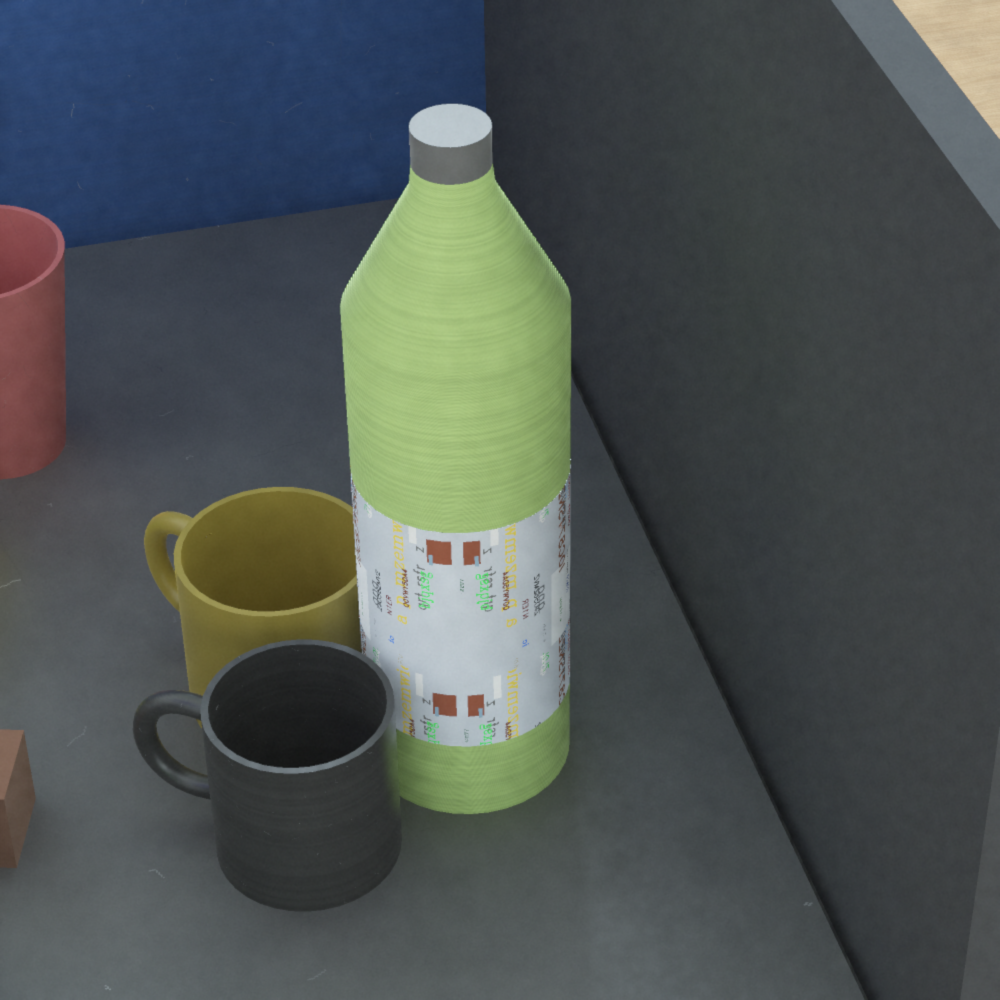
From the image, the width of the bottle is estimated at 86 mm.
